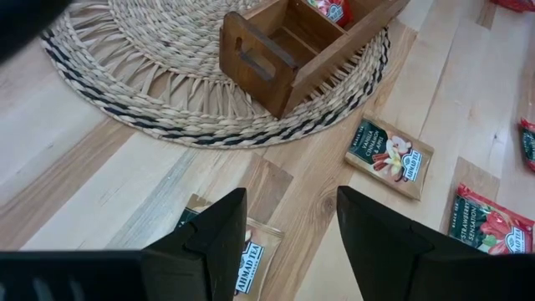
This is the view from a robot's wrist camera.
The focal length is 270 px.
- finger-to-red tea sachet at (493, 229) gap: 23.2 cm
